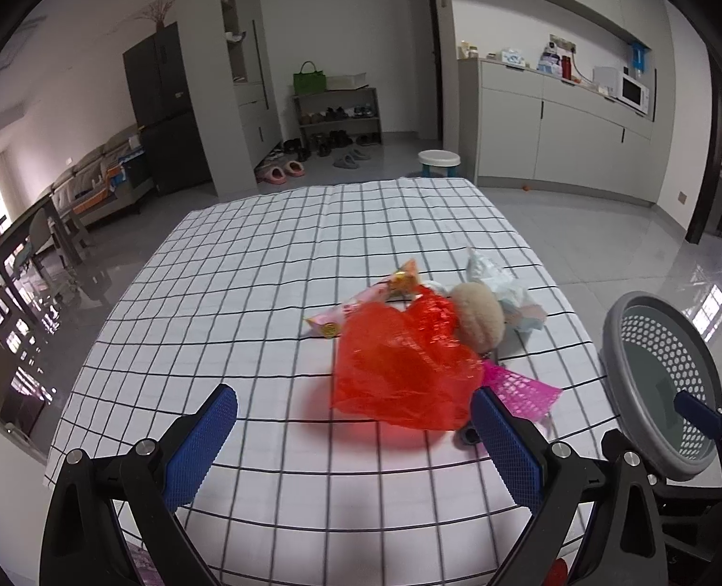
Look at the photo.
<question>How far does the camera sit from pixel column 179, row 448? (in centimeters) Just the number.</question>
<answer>6.2</answer>
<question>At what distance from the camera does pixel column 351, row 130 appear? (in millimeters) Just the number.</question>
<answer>2646</answer>
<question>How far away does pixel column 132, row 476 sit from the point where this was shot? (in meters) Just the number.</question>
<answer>0.045</answer>
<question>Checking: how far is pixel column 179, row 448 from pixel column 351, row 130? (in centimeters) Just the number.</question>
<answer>310.1</answer>
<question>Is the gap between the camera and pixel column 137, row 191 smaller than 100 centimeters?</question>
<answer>No</answer>
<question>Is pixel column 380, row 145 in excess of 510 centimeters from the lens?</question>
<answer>No</answer>
